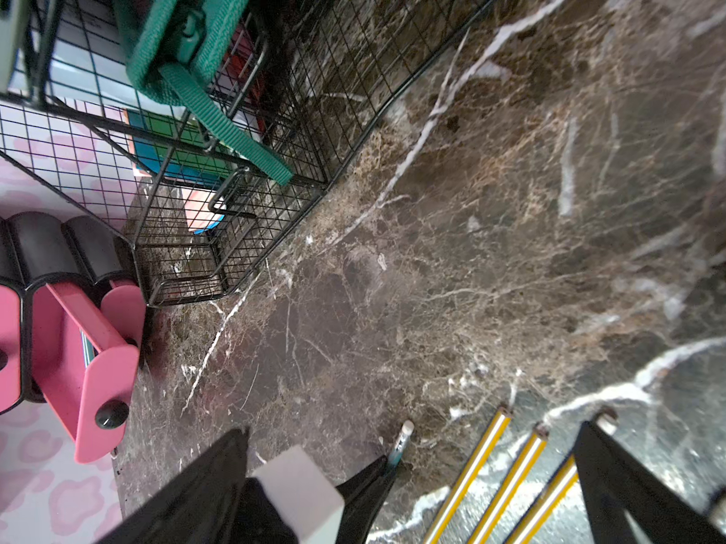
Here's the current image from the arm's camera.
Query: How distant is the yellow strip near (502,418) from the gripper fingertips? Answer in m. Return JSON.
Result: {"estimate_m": 0.094}
